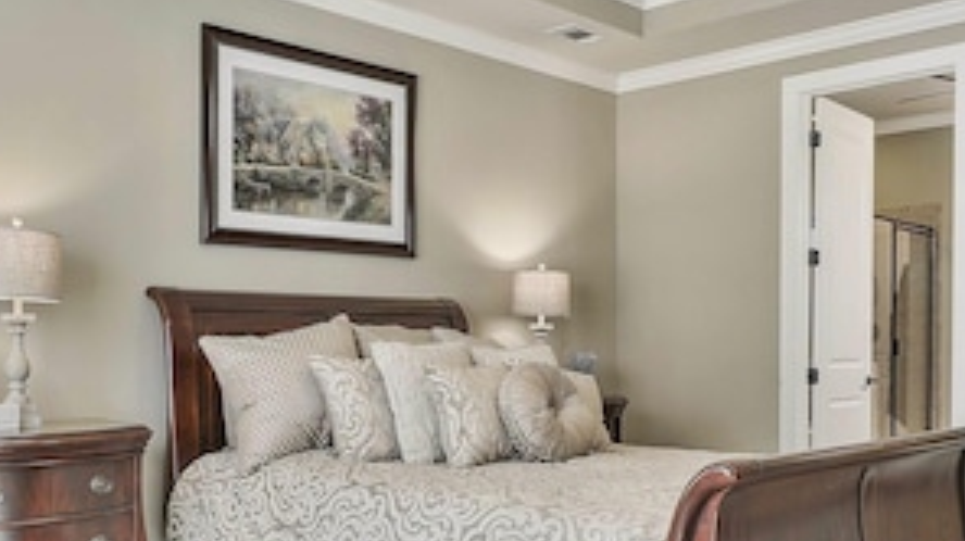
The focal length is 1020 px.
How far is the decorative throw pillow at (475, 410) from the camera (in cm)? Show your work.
Edge pixels: (470, 366), (470, 467)
Actual span ≈ 34.1 cm
Span in pixels = 467 − 366 = 101 px
Depth = focal length × actual span ÷ span in pixels = 1020 × 34.1 ÷ 101 = 344.4 cm
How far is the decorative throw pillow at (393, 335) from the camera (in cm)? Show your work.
Edge pixels: (359, 346), (430, 329)
Actual span ≈ 31.4 cm
Span in pixels = √((430 − 359)² + (346 − 329)²) = 73 px
Depth = focal length × actual span ÷ span in pixels = 1020 × 31.4 ÷ 73 = 438.7 cm
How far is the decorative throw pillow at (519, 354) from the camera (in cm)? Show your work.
Edge pixels: (471, 355), (555, 354)
Actual span ≈ 33.4 cm
Span in pixels = √((555 − 471)² + (355 − 354)²) = 84 px
Depth = focal length × actual span ÷ span in pixels = 1020 × 33.4 ÷ 84 = 405.6 cm
